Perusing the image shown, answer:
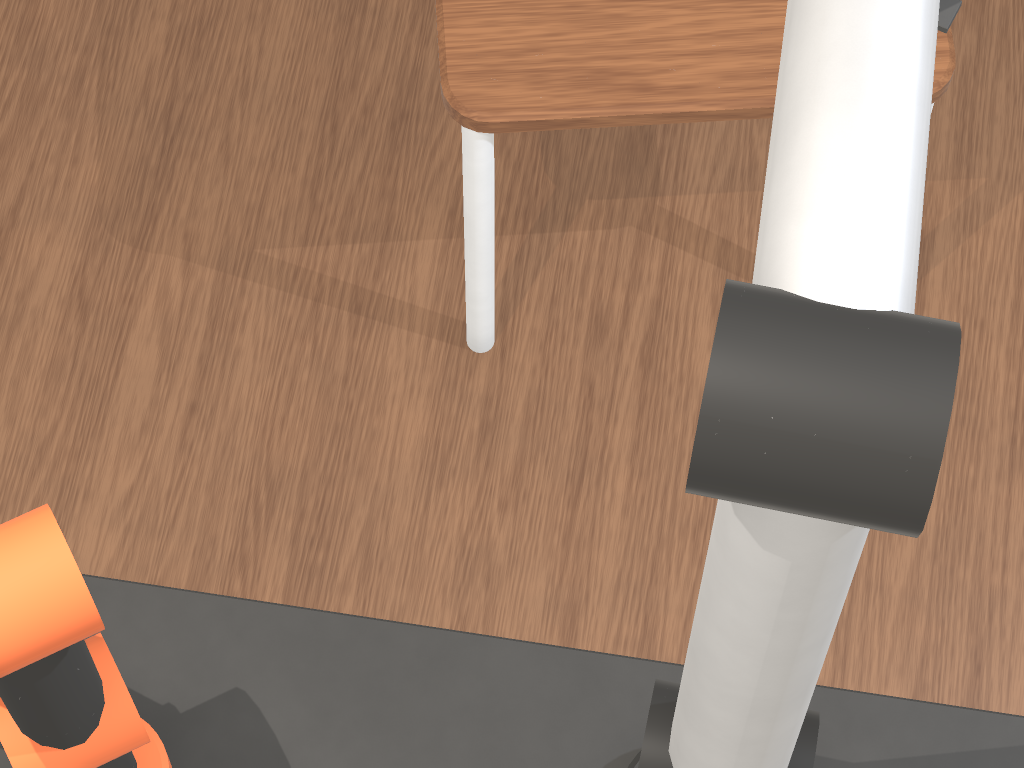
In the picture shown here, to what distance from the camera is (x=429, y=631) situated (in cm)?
168.5

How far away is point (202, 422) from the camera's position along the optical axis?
2.53 m

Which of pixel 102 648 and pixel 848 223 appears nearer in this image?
pixel 848 223

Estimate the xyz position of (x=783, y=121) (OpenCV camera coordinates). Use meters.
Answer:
(0.121, -0.117, 1.134)

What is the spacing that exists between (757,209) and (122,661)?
1.15 meters

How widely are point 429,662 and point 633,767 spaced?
158 millimetres

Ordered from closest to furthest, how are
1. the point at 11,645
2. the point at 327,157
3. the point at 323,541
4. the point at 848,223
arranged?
the point at 848,223 → the point at 11,645 → the point at 323,541 → the point at 327,157

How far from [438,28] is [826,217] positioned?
3.762 feet

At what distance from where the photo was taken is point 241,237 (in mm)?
2617

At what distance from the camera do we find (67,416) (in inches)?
99.61

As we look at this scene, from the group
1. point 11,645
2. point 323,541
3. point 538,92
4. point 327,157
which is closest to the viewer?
point 11,645

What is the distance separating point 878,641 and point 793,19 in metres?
1.35

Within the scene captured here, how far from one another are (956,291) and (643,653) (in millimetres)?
507

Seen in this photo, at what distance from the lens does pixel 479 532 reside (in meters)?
2.48

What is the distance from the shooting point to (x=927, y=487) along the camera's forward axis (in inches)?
40.49

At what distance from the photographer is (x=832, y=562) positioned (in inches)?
44.89

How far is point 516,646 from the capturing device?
1681 millimetres

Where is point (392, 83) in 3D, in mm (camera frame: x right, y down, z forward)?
(-126, -317, 2696)

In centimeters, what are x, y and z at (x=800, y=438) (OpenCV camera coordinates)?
(11.6, 2.2, 102.8)

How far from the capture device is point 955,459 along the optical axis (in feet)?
8.25

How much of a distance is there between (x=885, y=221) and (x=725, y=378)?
11.5 cm

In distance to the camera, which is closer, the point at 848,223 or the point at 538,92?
the point at 848,223
